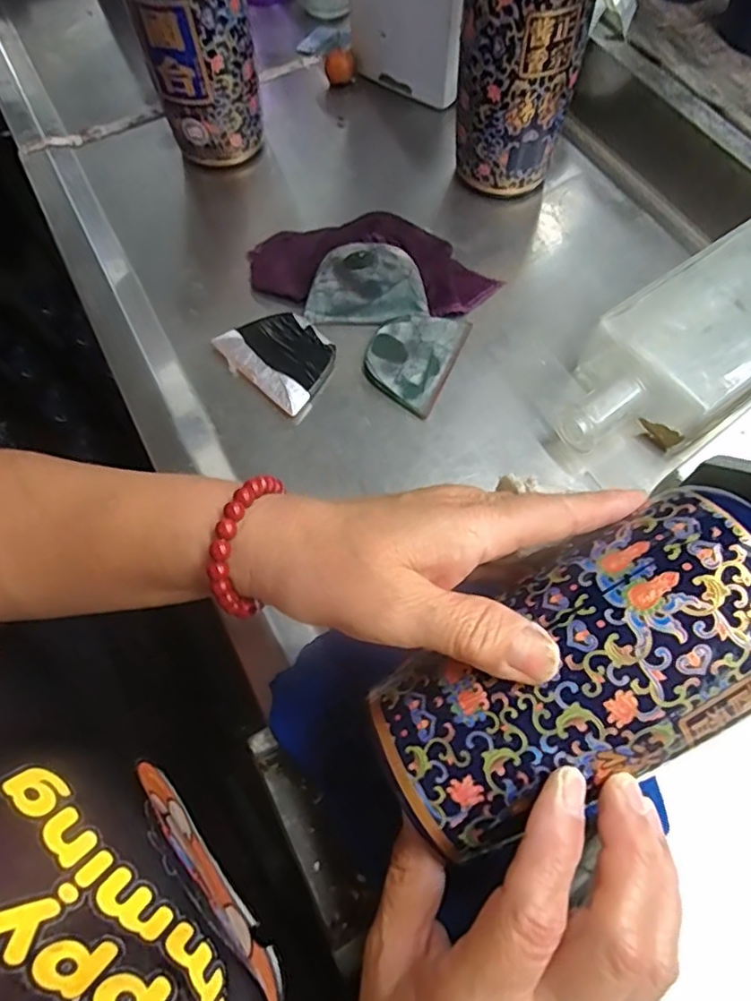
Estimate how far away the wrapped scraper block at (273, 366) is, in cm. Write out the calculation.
Edge pixels: (215, 337), (306, 411)
Physical size ≈ 8.2 cm
Apparent size = √((306 - 215)² + (411 - 337)²) = 117 px
Focal length ≈ 600 px
Distance from the camera = focal length · physical size / apparent size = 600 · 8.2 / 117 = 42.1 cm
